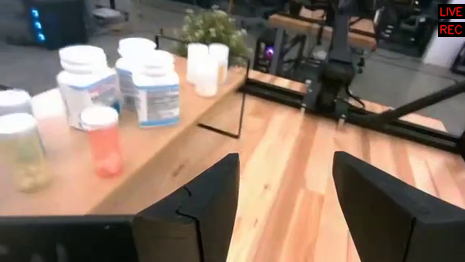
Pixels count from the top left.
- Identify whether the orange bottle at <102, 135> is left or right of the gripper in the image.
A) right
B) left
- B)
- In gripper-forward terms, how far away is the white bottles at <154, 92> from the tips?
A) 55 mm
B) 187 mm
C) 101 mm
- B)
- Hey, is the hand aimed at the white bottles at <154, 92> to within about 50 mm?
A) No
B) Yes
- A)
